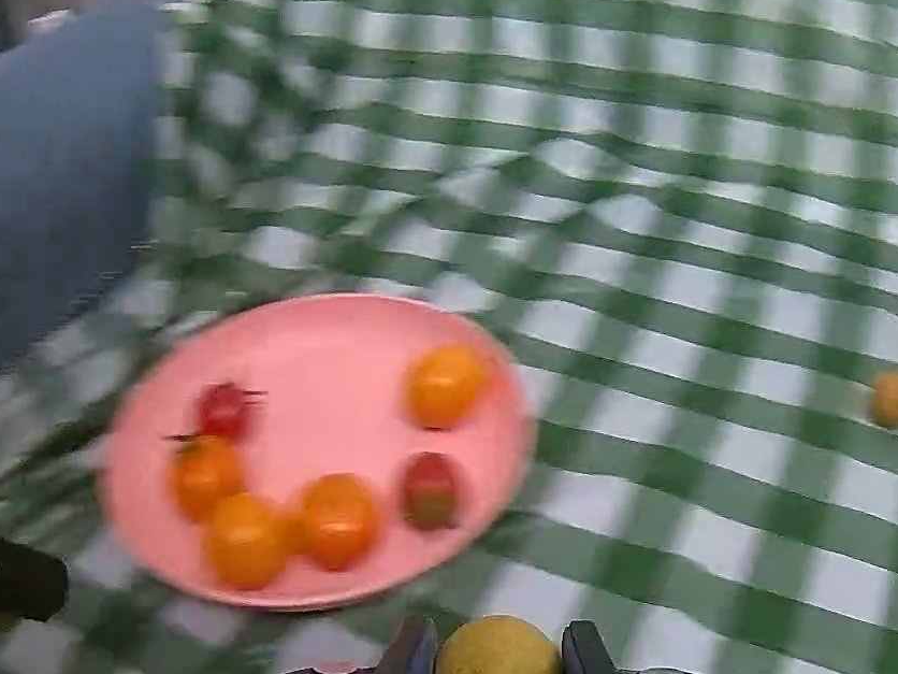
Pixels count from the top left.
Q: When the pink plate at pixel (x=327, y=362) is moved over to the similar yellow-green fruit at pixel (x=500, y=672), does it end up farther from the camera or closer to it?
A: Closer.
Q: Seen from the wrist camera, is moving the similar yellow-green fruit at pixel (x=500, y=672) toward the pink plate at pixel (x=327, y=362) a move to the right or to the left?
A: Left.
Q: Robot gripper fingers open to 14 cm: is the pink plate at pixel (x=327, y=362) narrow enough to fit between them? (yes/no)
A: No.
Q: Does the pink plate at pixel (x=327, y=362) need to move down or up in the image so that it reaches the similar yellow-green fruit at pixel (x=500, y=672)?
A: Down.
